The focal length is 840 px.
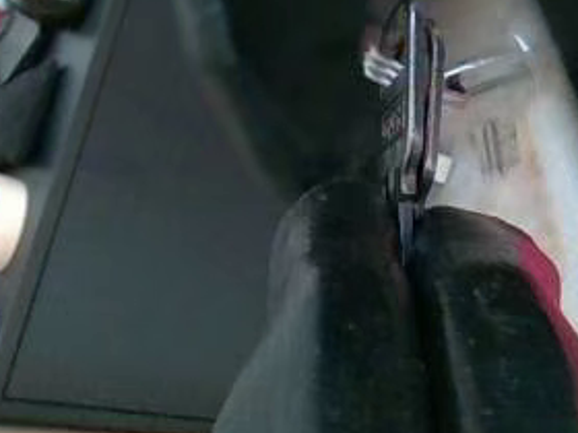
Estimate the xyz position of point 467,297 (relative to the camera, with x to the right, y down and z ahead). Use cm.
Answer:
(1.5, 0.7, 6.9)

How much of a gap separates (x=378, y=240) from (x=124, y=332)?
2.520ft

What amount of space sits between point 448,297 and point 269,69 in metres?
0.05

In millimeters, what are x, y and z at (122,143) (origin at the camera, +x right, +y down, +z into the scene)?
(-155, -69, 791)

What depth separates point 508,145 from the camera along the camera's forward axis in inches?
41.82

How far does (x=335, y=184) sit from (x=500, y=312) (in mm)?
32

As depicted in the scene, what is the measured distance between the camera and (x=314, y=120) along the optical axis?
0.12m

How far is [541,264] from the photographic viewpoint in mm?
81

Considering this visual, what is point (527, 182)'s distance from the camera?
1.02m

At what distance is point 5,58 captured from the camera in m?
0.90

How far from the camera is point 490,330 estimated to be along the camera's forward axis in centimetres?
6.4

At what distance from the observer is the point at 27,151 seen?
0.82 metres

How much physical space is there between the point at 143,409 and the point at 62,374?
0.09 metres

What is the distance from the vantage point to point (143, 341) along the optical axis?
32.88 inches

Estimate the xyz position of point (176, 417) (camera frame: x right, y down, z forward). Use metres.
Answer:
(-0.113, 0.204, 0.866)

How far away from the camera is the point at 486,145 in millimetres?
1094
